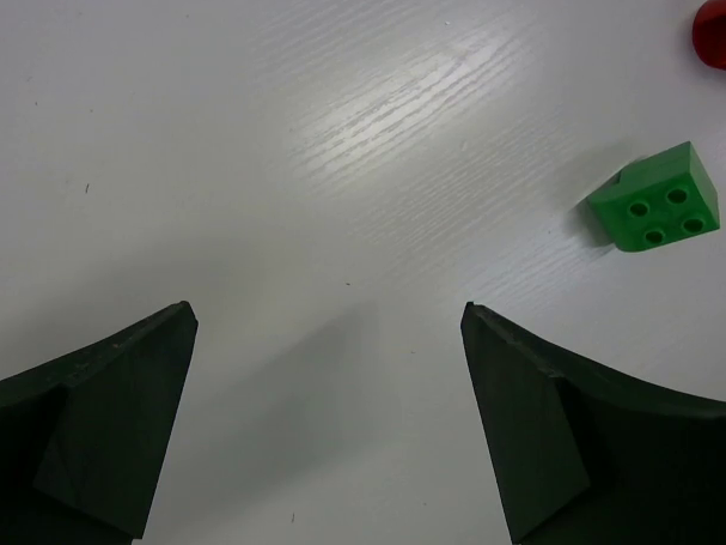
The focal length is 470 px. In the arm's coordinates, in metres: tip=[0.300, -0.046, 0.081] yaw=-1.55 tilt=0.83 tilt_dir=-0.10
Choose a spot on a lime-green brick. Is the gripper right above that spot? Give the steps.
Lime-green brick: pixel (660, 203)
Where the gripper would land: (312, 288)
Gap right in the image ≈ 0.158 m
Gap up in the image ≈ 0.039 m
Image right, in the arm's axes = (cos(yaw), sin(yaw)) = (cos(-1.55), sin(-1.55)) = (0.021, -1.000)
Image up, in the arm's axes = (-sin(yaw), cos(yaw)) = (1.000, 0.021)
Move = gap right · image right + gap up · image up = 0.158 · (0.021, -1.000) + 0.039 · (1.000, 0.021) = (0.042, -0.157) m
Target = tip + move = (0.300, -0.046) + (0.042, -0.157) = (0.342, -0.203) m
Distance to move = √(0.042² + (-0.157)²) = 0.163 m
Lined up (within 0.02 m)? 0.163 ≥ 0.02, so no
